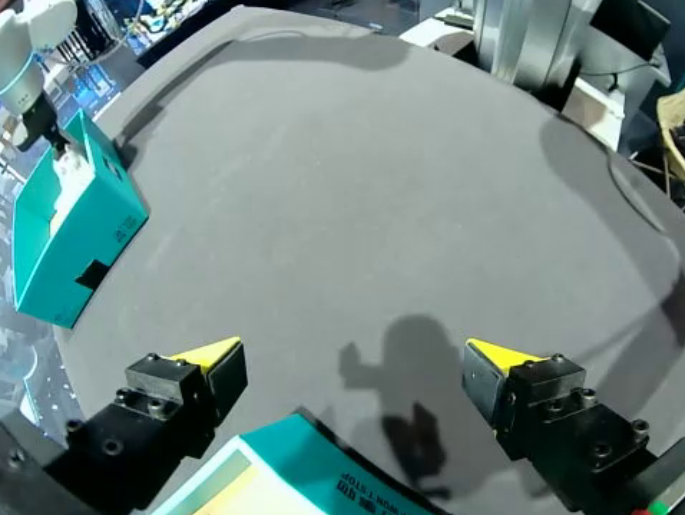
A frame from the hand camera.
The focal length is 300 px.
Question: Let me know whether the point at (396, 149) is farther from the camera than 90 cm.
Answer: No

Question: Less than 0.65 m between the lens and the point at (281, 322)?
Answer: Yes

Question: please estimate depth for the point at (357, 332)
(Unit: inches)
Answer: 13.2

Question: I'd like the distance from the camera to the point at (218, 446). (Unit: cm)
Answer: 30.9

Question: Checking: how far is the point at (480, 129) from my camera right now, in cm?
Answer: 40.2

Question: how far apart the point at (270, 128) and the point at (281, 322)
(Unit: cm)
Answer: 31.9

